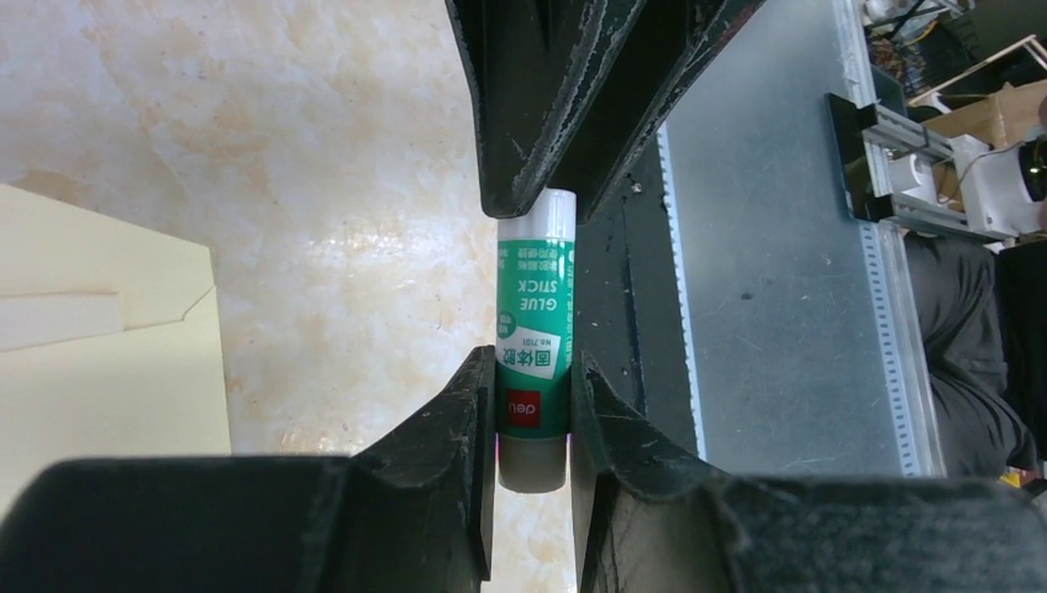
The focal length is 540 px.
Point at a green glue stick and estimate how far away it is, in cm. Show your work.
Location: (536, 235)
Endpoints: (531, 492), (537, 199)
Span in pixels = √((537 − 531)² + (492 − 199)²) = 293 px
Real span ≈ 7.0 cm
Distance = focal length × real span ÷ span in pixels = 540 × 7.0 ÷ 293 = 12.9 cm
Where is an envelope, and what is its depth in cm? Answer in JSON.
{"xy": [114, 394], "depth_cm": 23.2}
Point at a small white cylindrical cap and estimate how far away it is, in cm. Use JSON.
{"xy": [532, 457], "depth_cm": 12.7}
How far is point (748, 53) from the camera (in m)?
0.585
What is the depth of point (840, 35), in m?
0.736
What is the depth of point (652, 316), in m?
0.425
